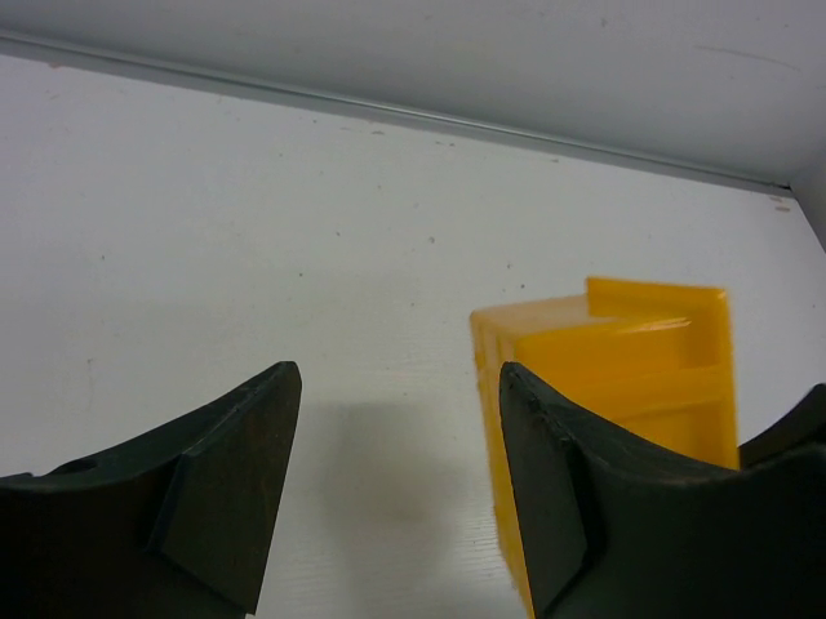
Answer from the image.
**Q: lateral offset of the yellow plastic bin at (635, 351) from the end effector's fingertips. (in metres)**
Right by 0.081 meters

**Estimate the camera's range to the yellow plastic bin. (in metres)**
0.173 meters

